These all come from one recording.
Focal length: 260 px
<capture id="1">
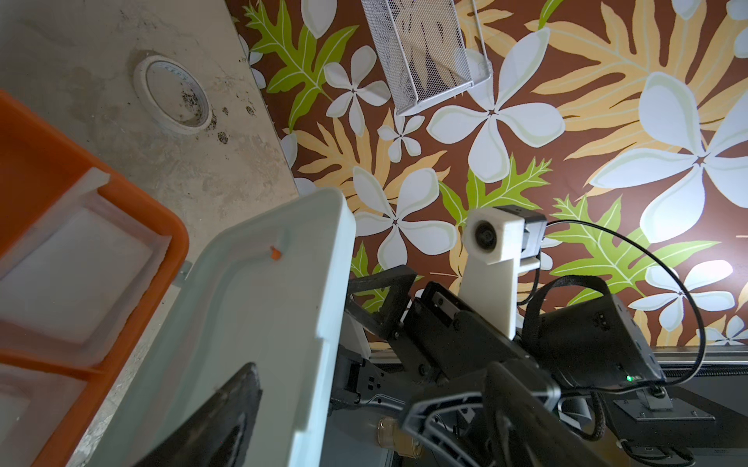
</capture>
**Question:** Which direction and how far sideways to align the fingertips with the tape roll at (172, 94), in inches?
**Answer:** Left 11.0 inches.

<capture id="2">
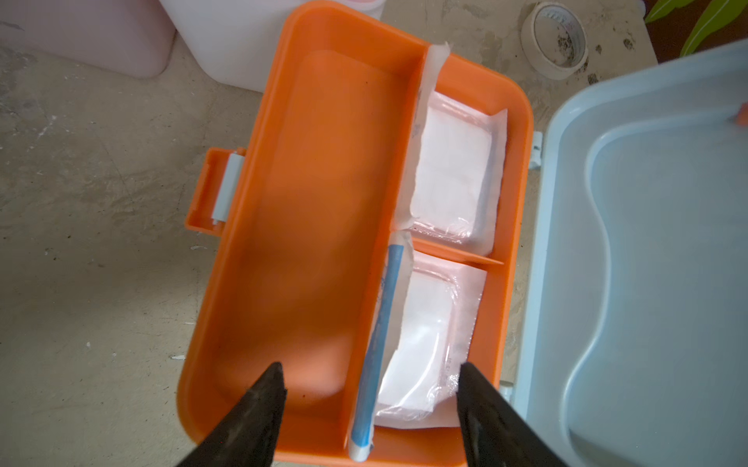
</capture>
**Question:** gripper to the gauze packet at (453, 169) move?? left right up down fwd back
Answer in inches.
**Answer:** Right 2.1 inches, then up 1.7 inches, then forward 4.3 inches.

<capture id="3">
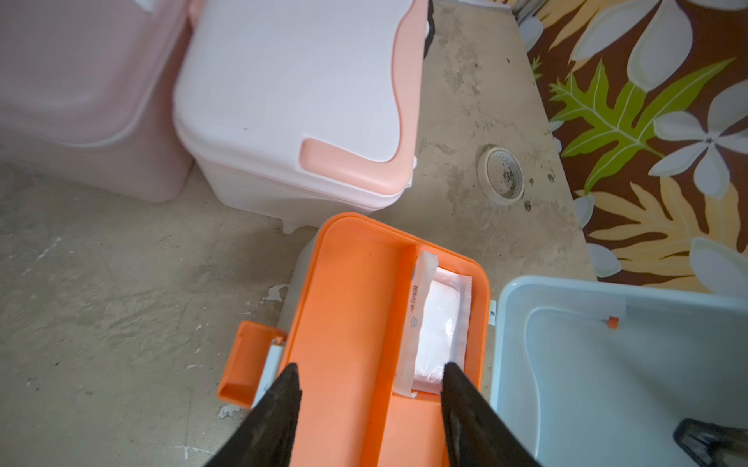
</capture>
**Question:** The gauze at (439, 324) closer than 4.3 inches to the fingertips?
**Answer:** No.

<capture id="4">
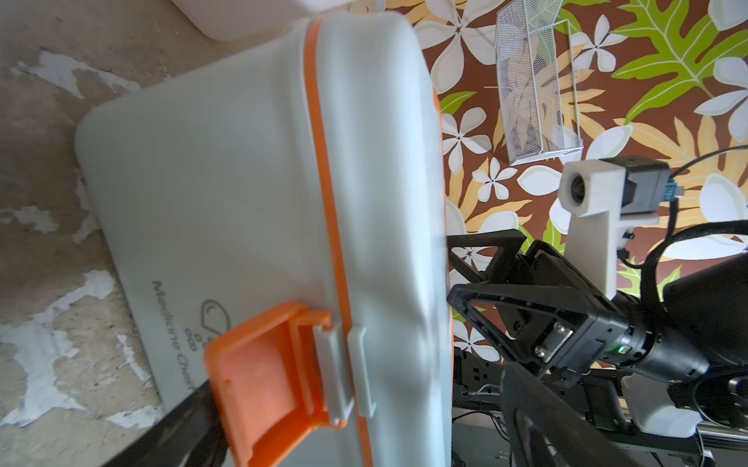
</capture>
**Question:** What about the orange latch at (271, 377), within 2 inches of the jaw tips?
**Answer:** Yes.

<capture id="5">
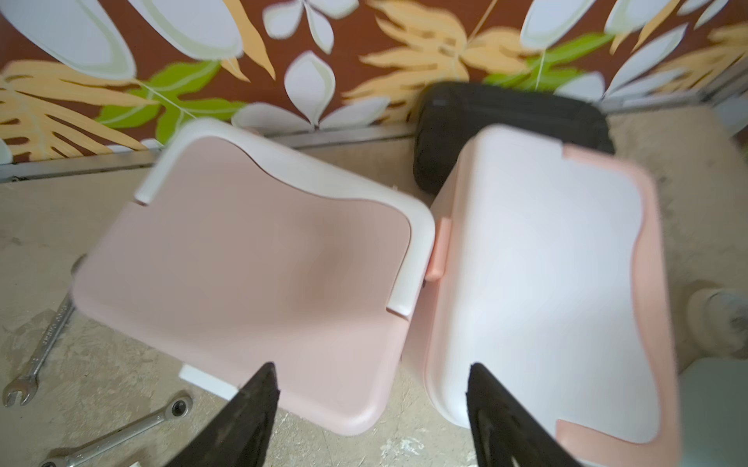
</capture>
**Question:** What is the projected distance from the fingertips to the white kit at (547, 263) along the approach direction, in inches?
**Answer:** Roughly 3.6 inches.

